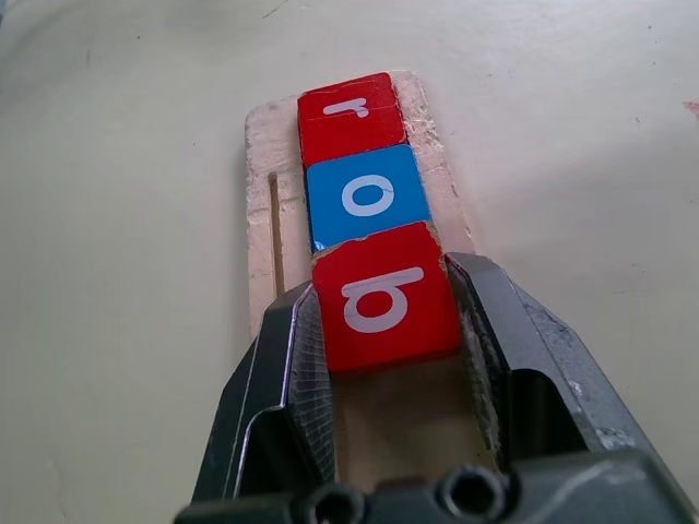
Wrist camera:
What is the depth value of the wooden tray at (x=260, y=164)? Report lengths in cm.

It's roughly 13.2 cm from the lens.

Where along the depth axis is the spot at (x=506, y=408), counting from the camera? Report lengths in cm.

The depth is 6.3 cm.

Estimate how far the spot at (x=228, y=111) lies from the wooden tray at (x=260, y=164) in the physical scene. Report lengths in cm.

~3.5 cm

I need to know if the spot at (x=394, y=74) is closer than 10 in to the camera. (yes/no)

yes

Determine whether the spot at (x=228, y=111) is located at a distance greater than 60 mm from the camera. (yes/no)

yes

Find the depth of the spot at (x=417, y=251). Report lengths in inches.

Close to 3.8 in.

